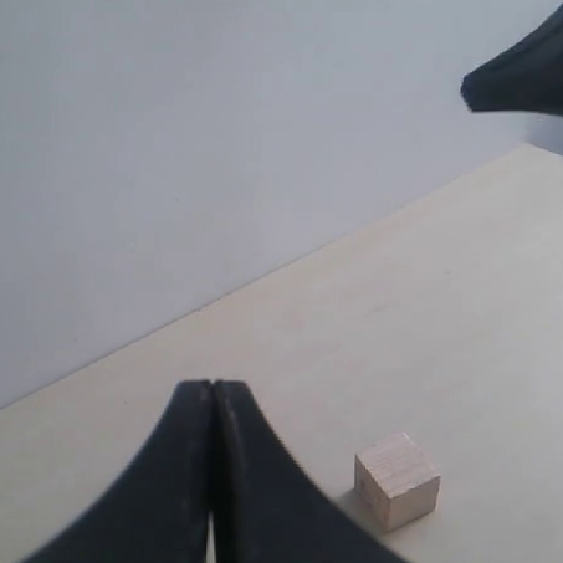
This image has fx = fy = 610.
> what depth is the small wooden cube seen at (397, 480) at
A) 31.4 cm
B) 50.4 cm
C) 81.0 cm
B)
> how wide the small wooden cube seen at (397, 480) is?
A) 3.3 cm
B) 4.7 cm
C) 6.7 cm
C)
